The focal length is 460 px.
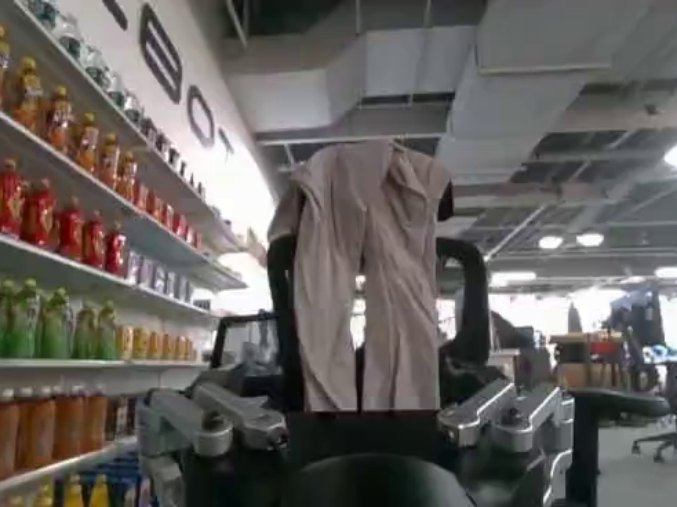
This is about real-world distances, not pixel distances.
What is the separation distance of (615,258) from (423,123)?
816 mm

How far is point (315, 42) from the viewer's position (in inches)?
31.38

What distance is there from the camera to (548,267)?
1.391 metres

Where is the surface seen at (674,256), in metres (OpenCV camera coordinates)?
(1.019, 0.011, 1.394)

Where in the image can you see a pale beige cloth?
(399, 280)

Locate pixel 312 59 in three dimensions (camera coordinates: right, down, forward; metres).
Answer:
(-0.046, -0.333, 0.790)

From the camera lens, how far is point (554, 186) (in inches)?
50.26

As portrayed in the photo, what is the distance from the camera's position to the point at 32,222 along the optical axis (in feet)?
0.977

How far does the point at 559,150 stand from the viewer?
1087 millimetres

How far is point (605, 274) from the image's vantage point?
137.2 cm

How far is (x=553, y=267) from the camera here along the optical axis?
1.390 meters

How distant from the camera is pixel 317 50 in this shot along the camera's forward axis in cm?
79.3
